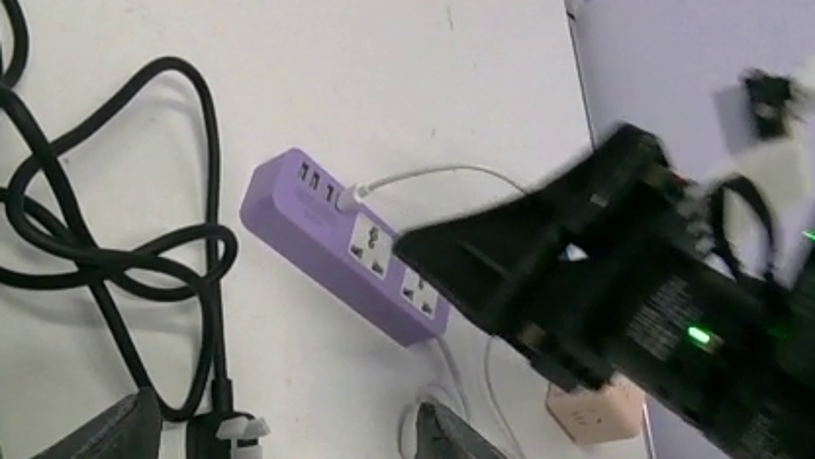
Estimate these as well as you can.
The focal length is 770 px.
<question>When handing tools across in bottom-to-top image order, which of the purple power strip or the plug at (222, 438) passes over first?</question>
<answer>the plug</answer>
<question>Splitting the image down the middle, would the right piece hold more or less of the plug than the left piece?</question>
<answer>less</answer>
<question>With scissors working down from the picture's top, which of the plug or the purple power strip do they reach first?</question>
<answer>the purple power strip</answer>
